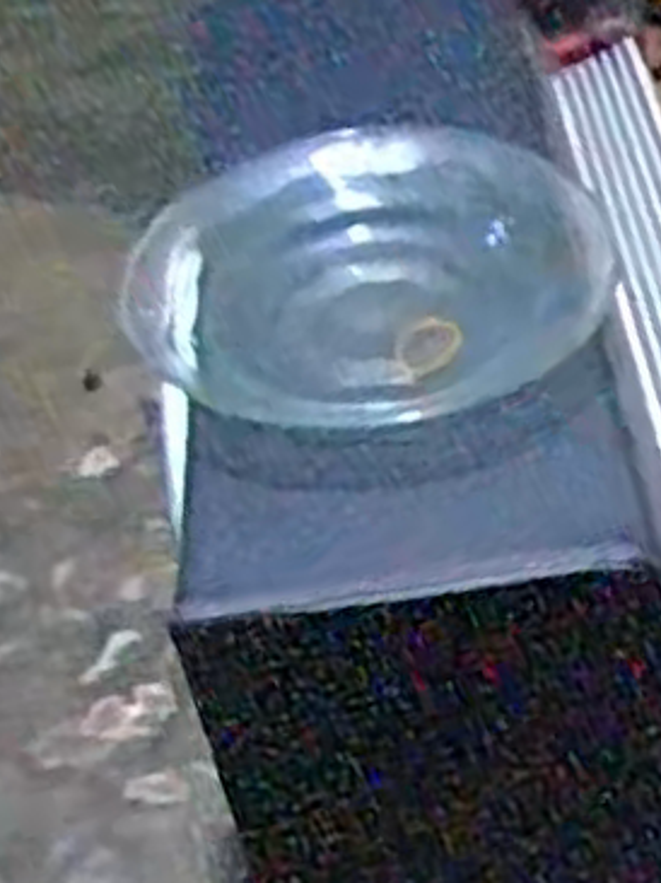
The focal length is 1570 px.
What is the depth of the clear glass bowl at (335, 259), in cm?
71.0
